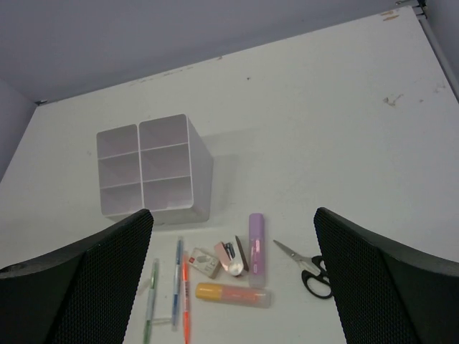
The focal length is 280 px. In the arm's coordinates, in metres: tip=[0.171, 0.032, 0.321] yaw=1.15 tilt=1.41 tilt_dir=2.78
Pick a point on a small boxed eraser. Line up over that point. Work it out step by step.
Small boxed eraser: pixel (204, 262)
Spot straight below the gripper: (307, 290)
Offset right in the image ≈ -0.158 m
Offset up in the image ≈ 0.048 m
Image right, in the arm's axes = (cos(yaw), sin(yaw)) = (cos(1.15), sin(1.15)) = (0.408, 0.913)
Image up, in the arm's axes = (-sin(yaw), cos(yaw)) = (-0.913, 0.408)
Move = offset right * image right + offset up * image up = -0.158 * (0.408, 0.913) + 0.048 * (-0.913, 0.408) = (-0.108, -0.125) m
New position = tip + move = (0.171, 0.032) + (-0.108, -0.125) = (0.063, -0.093) m
Distance to move = sqrt((-0.108)^2 + (-0.125)^2) = 0.165 m
Already lined up (within 0.02 m)? 0.165 >= 0.02, so no
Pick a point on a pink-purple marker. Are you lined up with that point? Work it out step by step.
Pink-purple marker: pixel (256, 244)
Spot straight below the gripper: (307, 290)
Offset right in the image ≈ -0.070 m
Offset up in the image ≈ 0.072 m
Image right, in the arm's axes = (cos(yaw), sin(yaw)) = (cos(1.15), sin(1.15)) = (0.408, 0.913)
Image up, in the arm's axes = (-sin(yaw), cos(yaw)) = (-0.913, 0.408)
Move = offset right * image right + offset up * image up = -0.070 * (0.408, 0.913) + 0.072 * (-0.913, 0.408) = (-0.094, -0.035) m
New position = tip + move = (0.171, 0.032) + (-0.094, -0.035) = (0.077, -0.003) m
Distance to move = sqrt((-0.094)^2 + (-0.035)^2) = 0.100 m
Lined up (within 0.02 m)? 0.100 >= 0.02, so no
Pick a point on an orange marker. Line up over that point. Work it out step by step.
Orange marker: pixel (232, 294)
Spot straight below the gripper: (307, 290)
Offset right in the image ≈ -0.109 m
Offset up in the image ≈ -0.003 m
Image right, in the arm's axes = (cos(yaw), sin(yaw)) = (cos(1.15), sin(1.15)) = (0.408, 0.913)
Image up, in the arm's axes = (-sin(yaw), cos(yaw)) = (-0.913, 0.408)
Move = offset right * image right + offset up * image up = -0.109 * (0.408, 0.913) + (-0.003) * (-0.913, 0.408) = (-0.042, -0.101) m
New position = tip + move = (0.171, 0.032) + (-0.042, -0.101) = (0.129, -0.069) m
Distance to move = sqrt((-0.042)^2 + (-0.101)^2) = 0.109 m
Already lined up (within 0.02 m)? 0.109 >= 0.02, so no
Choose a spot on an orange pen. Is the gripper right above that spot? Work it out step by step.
Orange pen: pixel (185, 294)
Spot straight below the gripper: (307, 290)
Offset right in the image ≈ -0.193 m
Offset up in the image ≈ 0.001 m
Image right, in the arm's axes = (cos(yaw), sin(yaw)) = (cos(1.15), sin(1.15)) = (0.408, 0.913)
Image up, in the arm's axes = (-sin(yaw), cos(yaw)) = (-0.913, 0.408)
Move = offset right * image right + offset up * image up = -0.193 * (0.408, 0.913) + 0.001 * (-0.913, 0.408) = (-0.080, -0.176) m
New position = tip + move = (0.171, 0.032) + (-0.080, -0.176) = (0.091, -0.144) m
Distance to move = sqrt((-0.080)^2 + (-0.176)^2) = 0.193 m
Lined up (within 0.02 m)? 0.193 >= 0.02, so no
